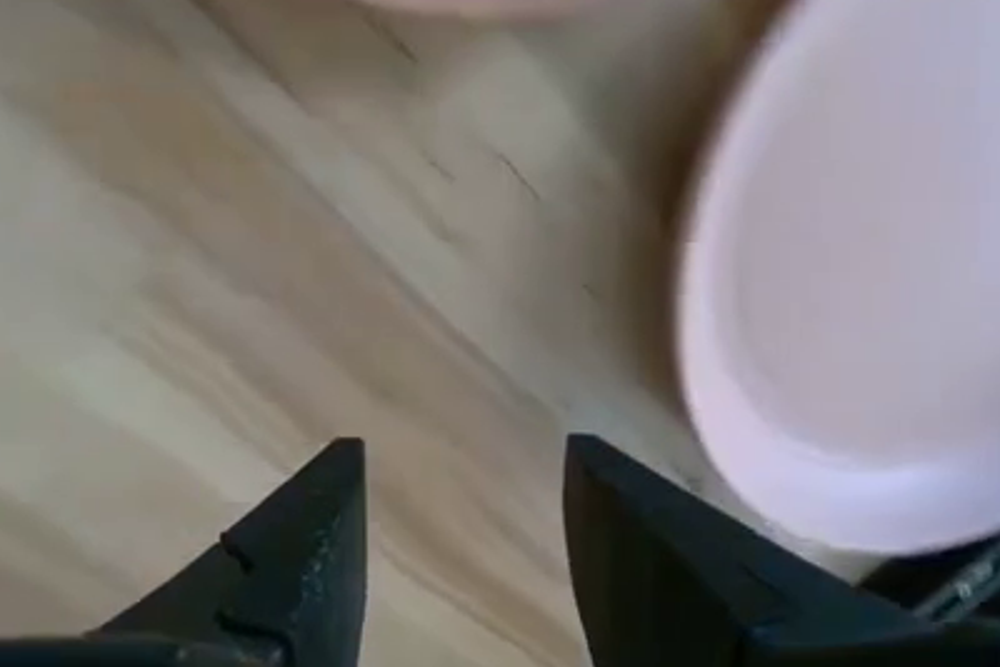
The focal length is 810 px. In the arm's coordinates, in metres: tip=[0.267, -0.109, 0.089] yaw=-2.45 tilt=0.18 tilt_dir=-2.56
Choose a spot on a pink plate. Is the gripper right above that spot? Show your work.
Pink plate: at (933, 266)
Where the gripper would land: (367, 257)
Gap right in the image ≈ 0.174 m
Gap up in the image ≈ -0.013 m
Image right, in the arm's axes = (cos(yaw), sin(yaw)) = (cos(-2.45), sin(-2.45)) = (-0.770, -0.638)
Image up, in the arm's axes = (-sin(yaw), cos(yaw)) = (0.638, -0.770)
Move = gap right · image right + gap up · image up = 0.174 · (-0.770, -0.638) + (-0.013) · (0.638, -0.770) = (-0.142, -0.101) m
Goal = tip + move = (0.267, -0.109) + (-0.142, -0.101) = (0.125, -0.210) m
Length of the move = √((-0.142)² + (-0.101)²) = 0.174 m
Lined up (within 0.02 m)? 0.174 ≥ 0.02, so no
